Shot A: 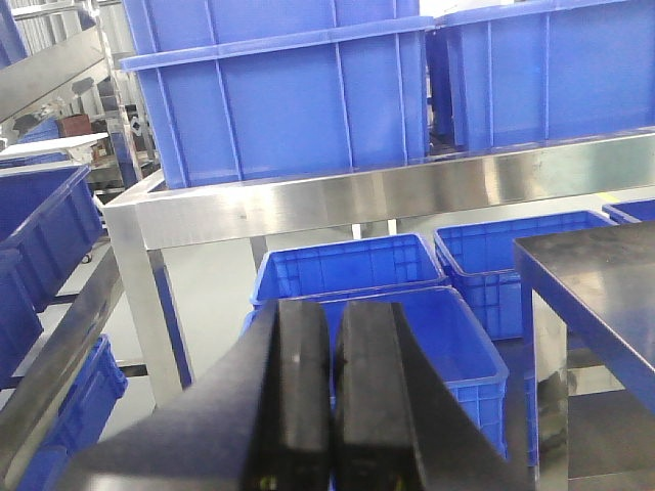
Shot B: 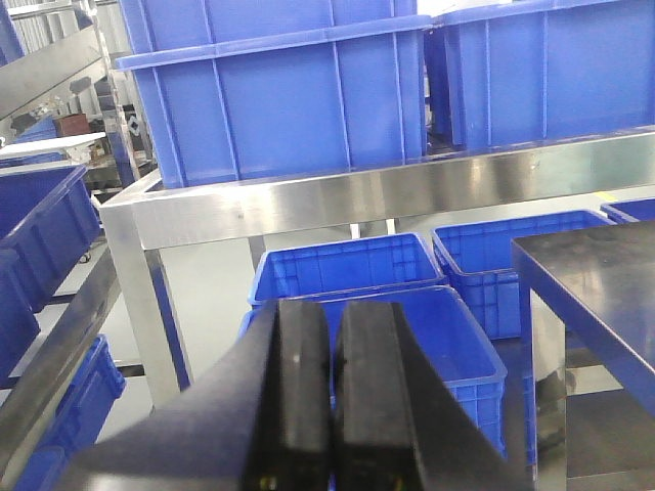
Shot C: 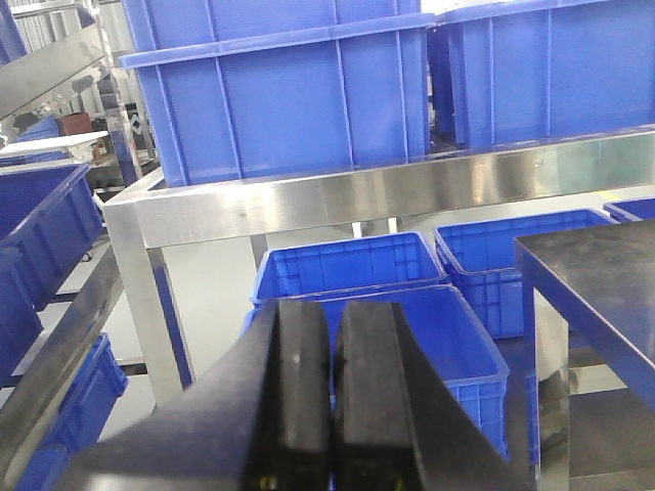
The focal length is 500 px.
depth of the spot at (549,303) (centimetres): 54.4
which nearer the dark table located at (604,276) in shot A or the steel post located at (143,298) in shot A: dark table
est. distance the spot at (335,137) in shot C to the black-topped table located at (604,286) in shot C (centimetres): 31.3
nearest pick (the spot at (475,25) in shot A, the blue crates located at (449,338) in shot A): spot at (475,25) in shot A
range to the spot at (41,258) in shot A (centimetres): 96.5
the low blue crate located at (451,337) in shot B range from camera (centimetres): 102.7
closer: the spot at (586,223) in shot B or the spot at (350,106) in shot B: spot at (350,106) in shot B
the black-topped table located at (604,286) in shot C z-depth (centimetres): 44.4
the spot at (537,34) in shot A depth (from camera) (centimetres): 57.2
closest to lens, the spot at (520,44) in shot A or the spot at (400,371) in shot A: spot at (400,371) in shot A
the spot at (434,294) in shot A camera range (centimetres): 105.1
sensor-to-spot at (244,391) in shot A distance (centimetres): 7.8
